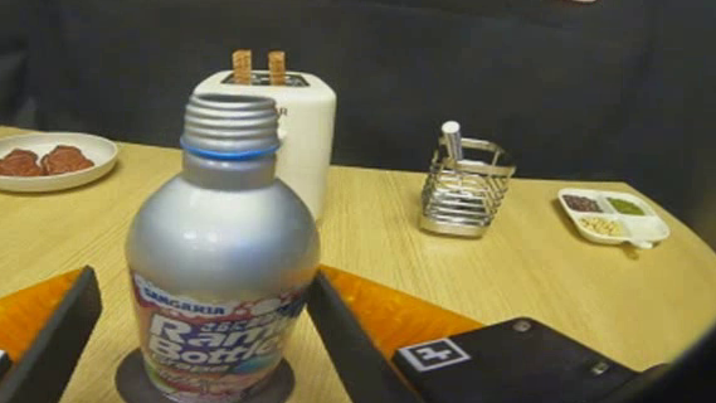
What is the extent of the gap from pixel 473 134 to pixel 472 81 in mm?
97

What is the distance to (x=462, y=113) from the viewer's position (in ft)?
2.132

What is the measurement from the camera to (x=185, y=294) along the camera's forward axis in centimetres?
11.7

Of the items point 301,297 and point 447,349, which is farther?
point 301,297

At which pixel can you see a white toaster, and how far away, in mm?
(301, 137), 358 mm

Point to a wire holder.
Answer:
(464, 183)

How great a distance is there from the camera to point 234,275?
0.118 metres

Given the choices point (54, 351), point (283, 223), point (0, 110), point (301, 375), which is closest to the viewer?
point (54, 351)

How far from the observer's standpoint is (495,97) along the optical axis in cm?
63.7

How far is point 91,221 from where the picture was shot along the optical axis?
1.083 feet

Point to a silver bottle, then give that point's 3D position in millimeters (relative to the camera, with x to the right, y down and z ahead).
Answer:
(220, 257), at (-39, 20, 116)

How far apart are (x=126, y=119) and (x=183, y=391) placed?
659mm

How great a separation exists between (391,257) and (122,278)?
230mm

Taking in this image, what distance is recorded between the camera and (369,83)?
62.2cm

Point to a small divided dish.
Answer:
(612, 214)

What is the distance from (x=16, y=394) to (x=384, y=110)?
24.94 inches

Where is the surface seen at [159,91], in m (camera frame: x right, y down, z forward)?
(-0.334, -0.216, 0.620)

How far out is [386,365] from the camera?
10.3 centimetres

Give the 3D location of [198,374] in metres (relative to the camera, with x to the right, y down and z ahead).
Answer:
(-0.055, 0.081, 0.143)

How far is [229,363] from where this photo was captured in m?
0.141

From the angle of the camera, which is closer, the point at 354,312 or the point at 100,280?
the point at 354,312

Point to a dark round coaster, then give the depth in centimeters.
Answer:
(145, 402), 16.7 centimeters
